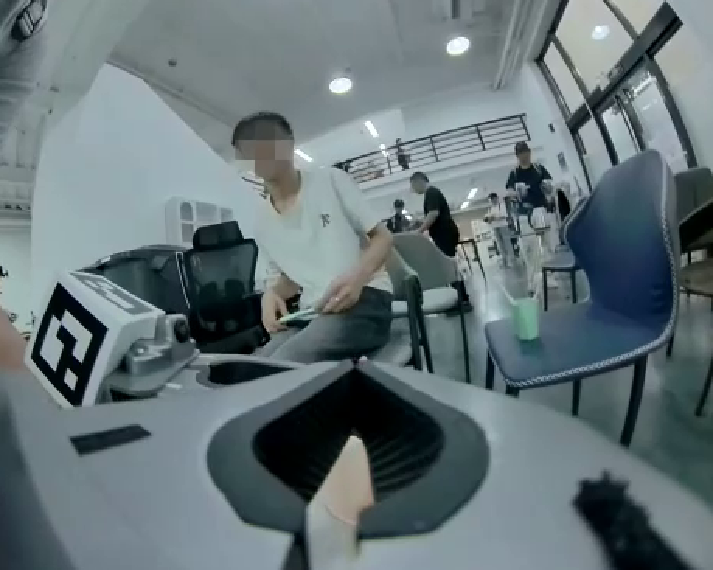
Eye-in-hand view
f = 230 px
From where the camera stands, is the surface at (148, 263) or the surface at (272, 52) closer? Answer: surface at (148, 263)
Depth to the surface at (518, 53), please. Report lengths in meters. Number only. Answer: 2.96
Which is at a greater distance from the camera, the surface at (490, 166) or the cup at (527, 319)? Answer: surface at (490, 166)
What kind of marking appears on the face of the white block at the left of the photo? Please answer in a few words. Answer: A black-and-white square fiducial marker
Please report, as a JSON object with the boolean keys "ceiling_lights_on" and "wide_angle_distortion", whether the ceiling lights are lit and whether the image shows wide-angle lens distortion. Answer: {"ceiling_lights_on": true, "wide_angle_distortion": true}
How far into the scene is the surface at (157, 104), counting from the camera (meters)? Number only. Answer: 2.02
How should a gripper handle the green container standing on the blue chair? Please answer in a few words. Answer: Grip its sides gently, keeping it upright
